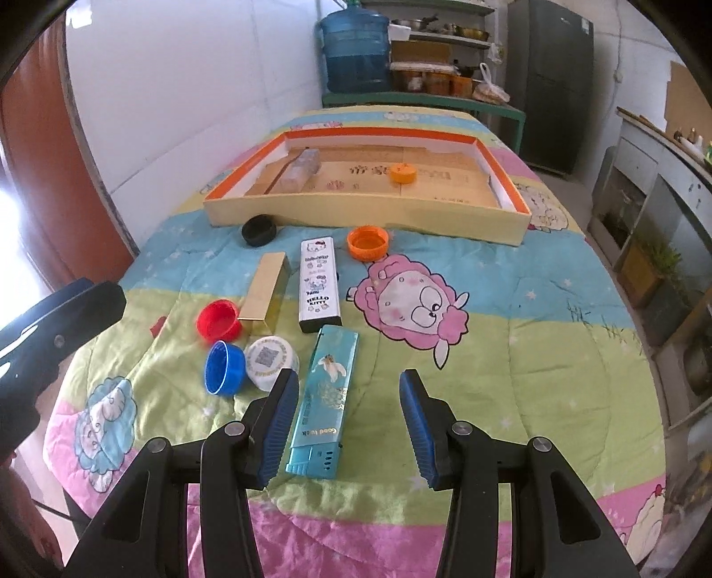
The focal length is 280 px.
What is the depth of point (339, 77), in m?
0.81
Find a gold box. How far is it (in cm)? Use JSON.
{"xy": [258, 318], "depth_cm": 15.3}
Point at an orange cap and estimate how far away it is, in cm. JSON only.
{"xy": [401, 173], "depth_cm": 26.3}
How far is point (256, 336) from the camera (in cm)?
16.3
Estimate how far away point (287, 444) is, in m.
0.12
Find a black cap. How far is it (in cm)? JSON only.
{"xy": [260, 229], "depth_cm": 22.2}
